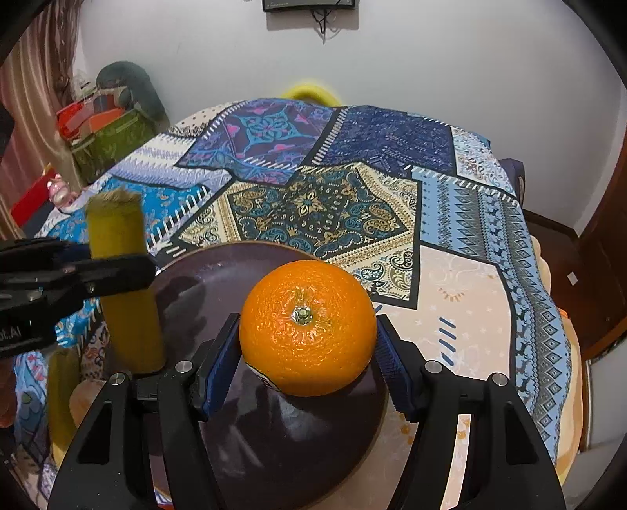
What's the grasp width for the orange? Measure in cm.
5.8 centimetres
